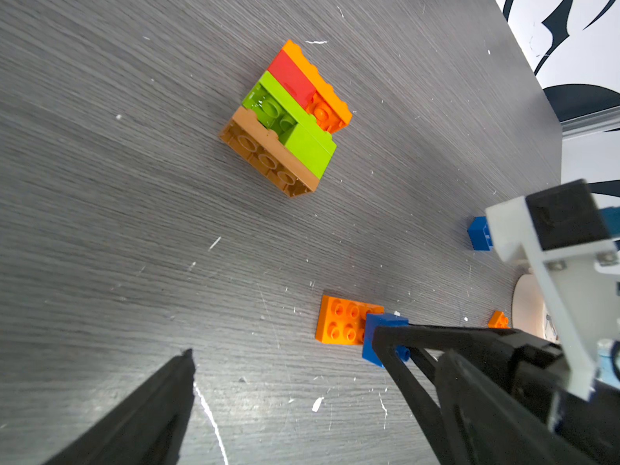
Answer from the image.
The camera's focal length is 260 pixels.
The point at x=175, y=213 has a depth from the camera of 15.2 cm.
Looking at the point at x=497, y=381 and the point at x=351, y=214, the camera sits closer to the point at x=497, y=381.
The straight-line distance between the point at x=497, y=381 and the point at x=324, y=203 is 14.6 cm.
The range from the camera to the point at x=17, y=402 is 11.5 cm.
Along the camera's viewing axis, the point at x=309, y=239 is 20.5 cm out.
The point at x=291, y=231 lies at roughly 19.6 cm from the camera.
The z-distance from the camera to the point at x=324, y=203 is 21.5 cm.
